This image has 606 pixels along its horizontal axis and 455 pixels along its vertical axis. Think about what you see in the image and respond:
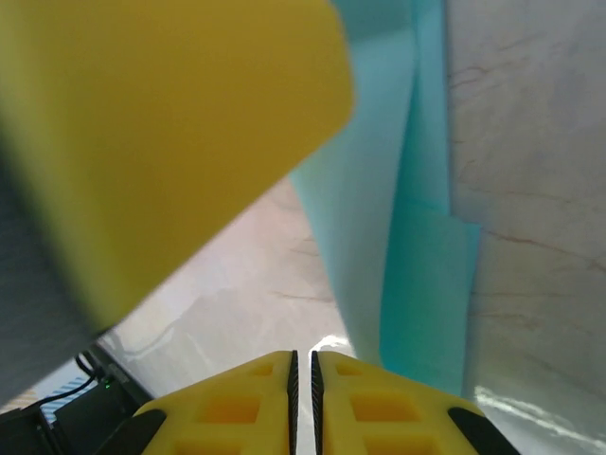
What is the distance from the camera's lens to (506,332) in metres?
0.08

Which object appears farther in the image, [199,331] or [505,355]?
[199,331]

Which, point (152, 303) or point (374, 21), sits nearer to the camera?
point (374, 21)

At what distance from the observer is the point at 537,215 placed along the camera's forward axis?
0.209ft

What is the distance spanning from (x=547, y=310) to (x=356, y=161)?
0.158 ft

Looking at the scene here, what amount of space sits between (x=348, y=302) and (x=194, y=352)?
0.457ft

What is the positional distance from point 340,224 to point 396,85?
0.122ft

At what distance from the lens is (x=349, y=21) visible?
0.242 ft

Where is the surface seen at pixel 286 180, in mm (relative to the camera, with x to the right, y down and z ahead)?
(-3, -14, 105)

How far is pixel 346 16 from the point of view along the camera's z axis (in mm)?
74

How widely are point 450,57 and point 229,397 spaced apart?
2.86 inches

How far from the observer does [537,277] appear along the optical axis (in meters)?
0.07

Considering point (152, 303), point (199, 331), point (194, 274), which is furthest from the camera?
point (152, 303)

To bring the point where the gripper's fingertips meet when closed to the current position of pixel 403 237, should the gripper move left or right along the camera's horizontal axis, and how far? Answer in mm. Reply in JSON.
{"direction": "right", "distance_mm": 22}

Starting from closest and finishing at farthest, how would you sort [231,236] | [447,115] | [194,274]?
1. [447,115]
2. [231,236]
3. [194,274]

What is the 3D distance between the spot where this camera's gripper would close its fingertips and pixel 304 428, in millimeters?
76

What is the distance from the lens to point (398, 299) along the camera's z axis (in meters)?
0.09

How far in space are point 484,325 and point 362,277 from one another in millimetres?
31

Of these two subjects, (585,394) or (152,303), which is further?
(152,303)

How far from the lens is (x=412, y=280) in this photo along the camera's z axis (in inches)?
3.41

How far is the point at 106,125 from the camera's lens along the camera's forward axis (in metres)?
0.03

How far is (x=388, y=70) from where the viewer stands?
7.2 centimetres

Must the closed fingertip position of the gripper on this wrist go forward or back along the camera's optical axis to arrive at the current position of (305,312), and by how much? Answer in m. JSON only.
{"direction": "forward", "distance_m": 0.029}

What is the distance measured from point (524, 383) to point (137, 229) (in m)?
0.08

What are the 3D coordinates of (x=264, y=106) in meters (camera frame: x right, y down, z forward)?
(-0.004, -0.013, 0.040)

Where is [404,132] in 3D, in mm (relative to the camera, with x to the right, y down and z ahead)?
(21, -19, 74)

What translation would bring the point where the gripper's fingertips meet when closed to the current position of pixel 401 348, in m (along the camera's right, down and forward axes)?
(0.025, -0.004, 0.005)
